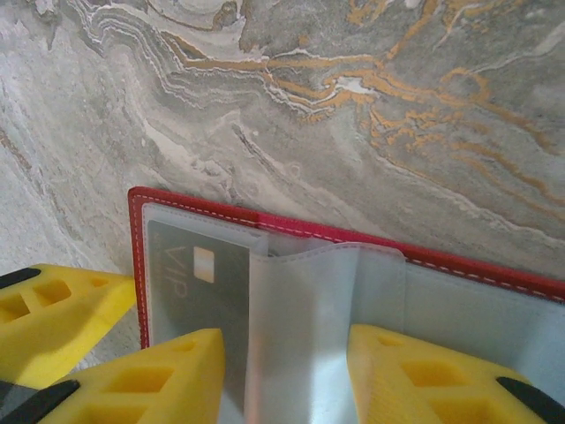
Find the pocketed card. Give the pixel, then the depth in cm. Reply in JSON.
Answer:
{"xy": [191, 283], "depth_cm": 12.0}

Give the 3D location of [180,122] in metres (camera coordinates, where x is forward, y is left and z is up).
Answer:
(0.119, 0.036, 0.031)

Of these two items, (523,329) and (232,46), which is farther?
(232,46)

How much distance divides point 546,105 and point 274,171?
65 mm

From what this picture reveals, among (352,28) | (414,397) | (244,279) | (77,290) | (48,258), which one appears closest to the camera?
(414,397)

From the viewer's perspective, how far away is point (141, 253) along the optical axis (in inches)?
5.34

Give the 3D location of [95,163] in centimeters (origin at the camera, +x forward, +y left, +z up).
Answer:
(15.2, 8.3, 2.2)

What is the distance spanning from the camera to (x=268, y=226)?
0.103 metres

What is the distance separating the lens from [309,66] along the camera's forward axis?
90 millimetres

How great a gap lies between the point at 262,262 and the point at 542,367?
0.220 ft

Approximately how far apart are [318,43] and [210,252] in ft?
0.224

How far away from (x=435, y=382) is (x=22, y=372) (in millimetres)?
143

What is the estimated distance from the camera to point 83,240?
0.559 feet

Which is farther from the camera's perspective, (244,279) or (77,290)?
(77,290)

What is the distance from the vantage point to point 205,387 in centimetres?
7.5

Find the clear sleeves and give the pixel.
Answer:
[327,309]

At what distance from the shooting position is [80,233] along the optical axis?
0.170 metres

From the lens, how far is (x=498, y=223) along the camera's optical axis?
74 millimetres

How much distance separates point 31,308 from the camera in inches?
4.79
